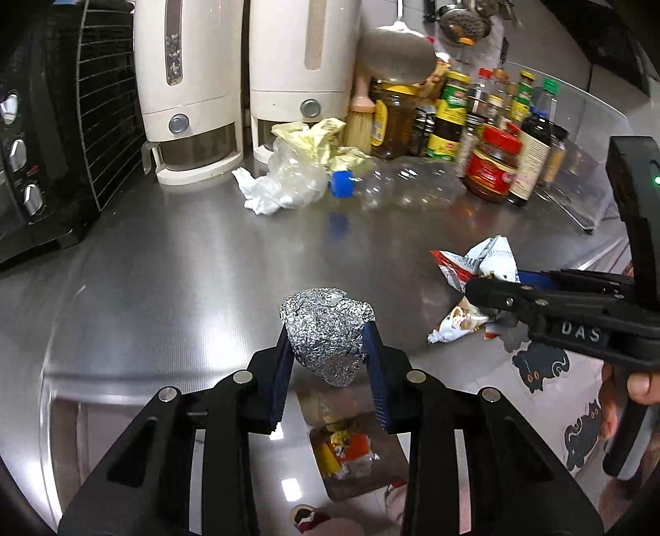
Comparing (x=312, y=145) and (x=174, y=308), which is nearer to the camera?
(x=174, y=308)

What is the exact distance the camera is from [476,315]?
150 millimetres

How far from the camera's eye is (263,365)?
84 mm

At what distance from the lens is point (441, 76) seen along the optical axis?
0.990ft

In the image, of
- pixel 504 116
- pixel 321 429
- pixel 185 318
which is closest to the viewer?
pixel 321 429

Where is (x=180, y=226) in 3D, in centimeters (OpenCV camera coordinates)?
(-16.3, -4.3, 23.9)

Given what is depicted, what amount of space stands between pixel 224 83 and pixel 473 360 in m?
0.402

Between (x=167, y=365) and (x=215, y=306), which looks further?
(x=215, y=306)

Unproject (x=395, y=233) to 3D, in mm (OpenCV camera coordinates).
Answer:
(67, -34, 253)

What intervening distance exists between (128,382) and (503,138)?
1.620 feet

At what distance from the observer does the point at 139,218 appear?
0.247 metres

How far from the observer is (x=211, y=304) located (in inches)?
6.93

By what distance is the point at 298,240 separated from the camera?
23.4cm

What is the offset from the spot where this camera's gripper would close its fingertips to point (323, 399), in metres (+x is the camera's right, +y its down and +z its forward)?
(-0.004, 0.046, 0.007)

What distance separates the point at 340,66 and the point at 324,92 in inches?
1.81

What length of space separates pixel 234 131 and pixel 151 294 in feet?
0.903

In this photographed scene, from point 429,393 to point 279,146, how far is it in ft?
0.822

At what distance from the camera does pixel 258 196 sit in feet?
0.802

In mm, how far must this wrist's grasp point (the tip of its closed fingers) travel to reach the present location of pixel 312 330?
29

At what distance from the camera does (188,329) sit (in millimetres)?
159

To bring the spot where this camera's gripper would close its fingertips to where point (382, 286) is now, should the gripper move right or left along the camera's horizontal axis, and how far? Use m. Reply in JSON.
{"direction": "right", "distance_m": 0.042}

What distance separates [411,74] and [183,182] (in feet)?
1.228

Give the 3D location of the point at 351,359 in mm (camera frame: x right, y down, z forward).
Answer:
(10, 42, 108)

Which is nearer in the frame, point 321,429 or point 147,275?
point 321,429

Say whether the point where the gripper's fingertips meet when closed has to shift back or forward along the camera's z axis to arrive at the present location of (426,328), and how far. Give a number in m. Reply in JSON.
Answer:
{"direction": "forward", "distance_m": 0.045}

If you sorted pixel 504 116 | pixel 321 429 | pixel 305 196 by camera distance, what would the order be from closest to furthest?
1. pixel 321 429
2. pixel 305 196
3. pixel 504 116

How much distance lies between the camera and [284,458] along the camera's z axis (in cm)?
10.9
